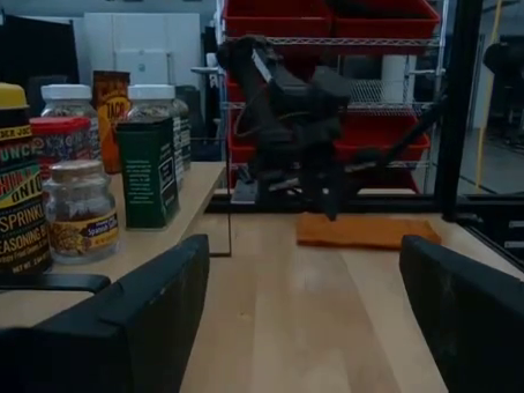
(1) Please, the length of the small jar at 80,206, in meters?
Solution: The overall length of the small jar at 80,206 works out to 0.064 meters.
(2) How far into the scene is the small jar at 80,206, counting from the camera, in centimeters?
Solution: From the viewpoint of this photo, the small jar at 80,206 is 22.4 centimeters away.
